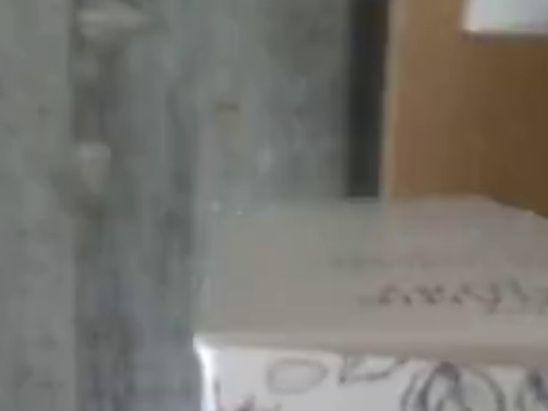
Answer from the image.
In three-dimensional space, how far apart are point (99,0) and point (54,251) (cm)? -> 8.6 centimeters
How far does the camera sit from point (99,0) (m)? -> 0.387 meters
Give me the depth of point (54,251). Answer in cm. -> 39.5 centimeters
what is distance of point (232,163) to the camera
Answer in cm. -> 40.1 centimeters
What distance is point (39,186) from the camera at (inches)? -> 15.4 inches
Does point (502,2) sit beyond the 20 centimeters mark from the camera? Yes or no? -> Yes
